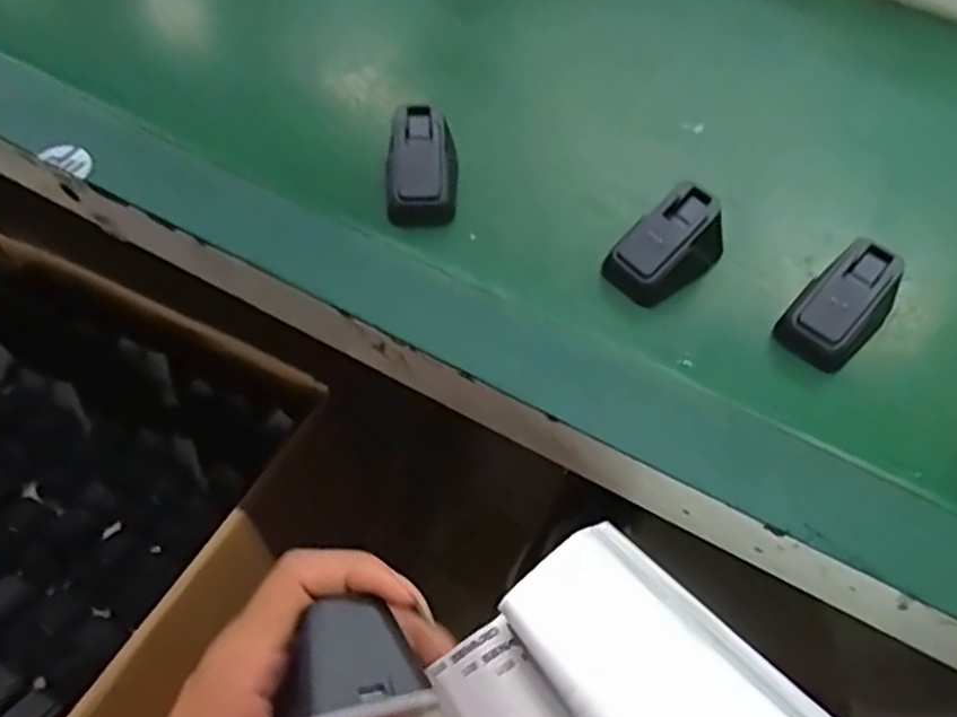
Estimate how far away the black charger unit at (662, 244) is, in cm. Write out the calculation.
Opposite edges: (620, 291), (718, 201)
Physical size ≈ 7.7 cm
Apparent size = √((718 − 620)² + (291 − 201)²) = 133 px
Focal length ≈ 760 px
Depth = focal length × physical size / apparent size = 760 × 7.7 / 133 = 44.0 cm
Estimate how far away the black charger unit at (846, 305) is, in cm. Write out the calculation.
Opposite edges: (892, 252), (798, 356)
Physical size ≈ 7.7 cm
Apparent size = √((892 − 798)² + (356 − 252)²) = 140 px
Depth = focal length × physical size / apparent size = 760 × 7.7 / 140 = 41.8 cm
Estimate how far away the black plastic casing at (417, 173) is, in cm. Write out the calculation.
Opposite edges: (421, 104), (421, 227)
Physical size ≈ 7.6 cm
Apparent size = 227 − 104 = 123 px
Depth = focal length × physical size / apparent size = 760 × 7.6 / 123 = 47.0 cm
